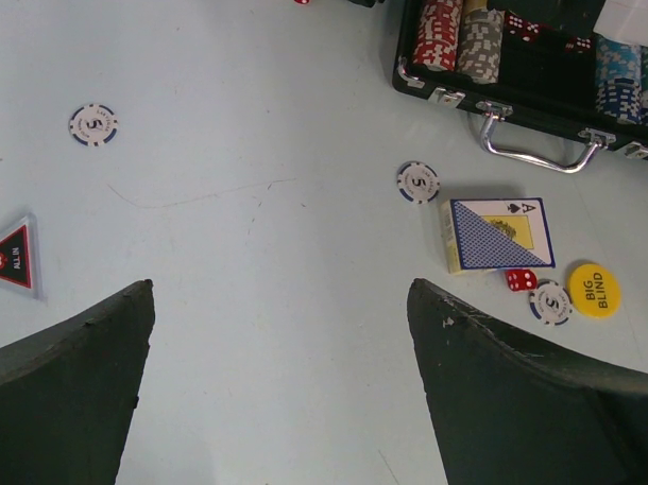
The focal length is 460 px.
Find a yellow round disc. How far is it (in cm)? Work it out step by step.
Pixel: (594, 289)
Edge pixels: (594, 264), (594, 316)
Size in the image = 316 − 264 = 52 px
Real size ≈ 4.8 cm
Distance from the camera = focal length × real size / size in the image = 460 × 4.8 / 52 = 42.5 cm
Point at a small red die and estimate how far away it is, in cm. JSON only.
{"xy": [519, 278], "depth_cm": 40.9}
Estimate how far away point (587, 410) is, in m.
0.061
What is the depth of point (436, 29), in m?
0.423
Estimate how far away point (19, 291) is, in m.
0.359
